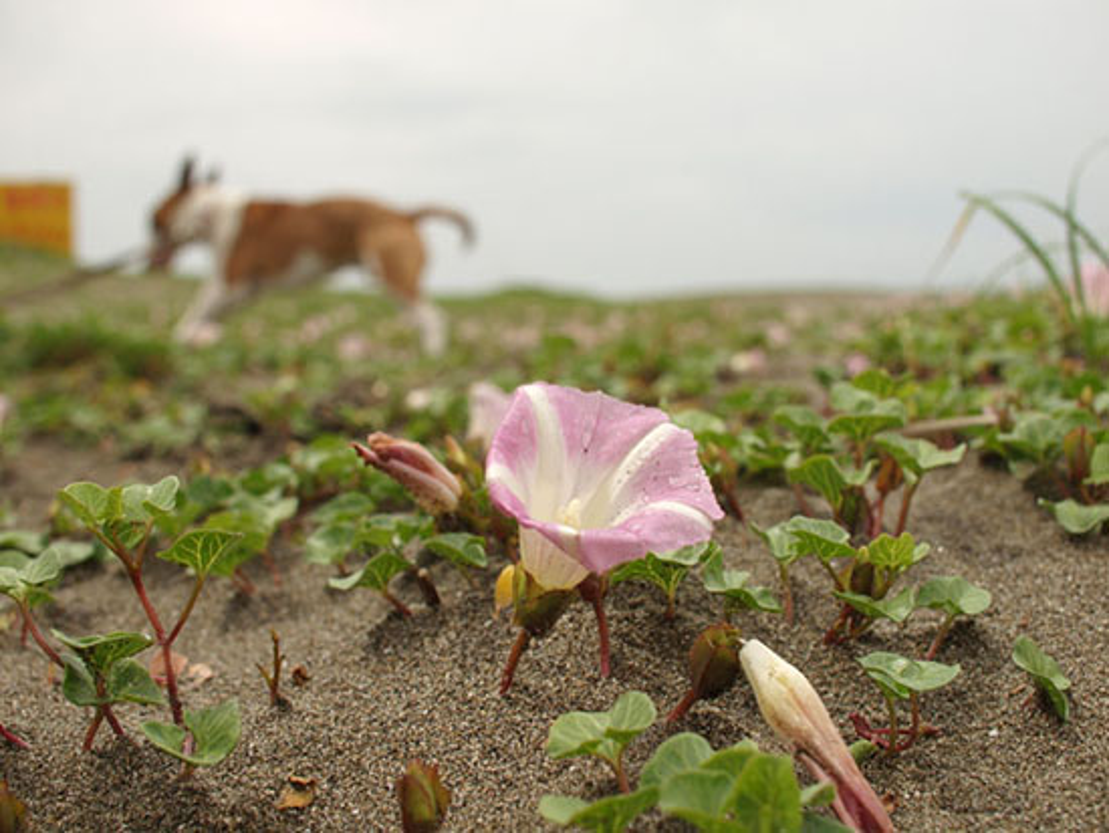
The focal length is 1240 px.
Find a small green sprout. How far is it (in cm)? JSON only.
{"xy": [115, 650], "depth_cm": 26.6}
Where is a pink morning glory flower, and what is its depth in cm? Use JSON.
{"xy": [595, 483], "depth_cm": 28.7}
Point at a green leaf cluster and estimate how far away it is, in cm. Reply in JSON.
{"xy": [704, 793], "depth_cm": 22.3}
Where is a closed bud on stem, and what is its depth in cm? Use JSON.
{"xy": [811, 735], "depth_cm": 25.0}
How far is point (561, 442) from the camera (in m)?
0.284
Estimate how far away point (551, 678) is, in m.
0.292
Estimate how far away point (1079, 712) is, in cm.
28.0
